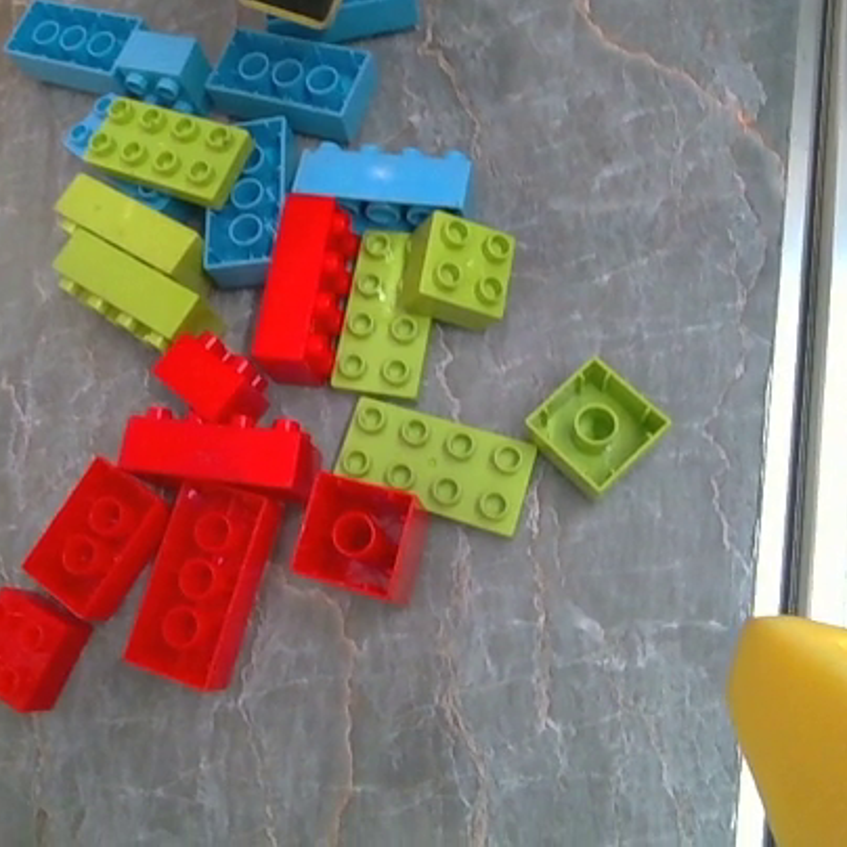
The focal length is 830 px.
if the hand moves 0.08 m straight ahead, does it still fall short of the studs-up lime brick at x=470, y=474 Yes.
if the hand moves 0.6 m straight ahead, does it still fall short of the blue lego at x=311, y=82 No.
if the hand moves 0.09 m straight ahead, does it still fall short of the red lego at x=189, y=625 Yes.
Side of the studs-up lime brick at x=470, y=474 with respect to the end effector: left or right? right
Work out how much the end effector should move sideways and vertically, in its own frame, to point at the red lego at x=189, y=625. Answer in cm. left: 4.3; down: 13.0
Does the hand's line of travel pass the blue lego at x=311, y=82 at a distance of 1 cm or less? No.
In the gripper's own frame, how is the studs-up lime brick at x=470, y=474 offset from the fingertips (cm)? right: 5.0; down: 8.6; forward: 15.9
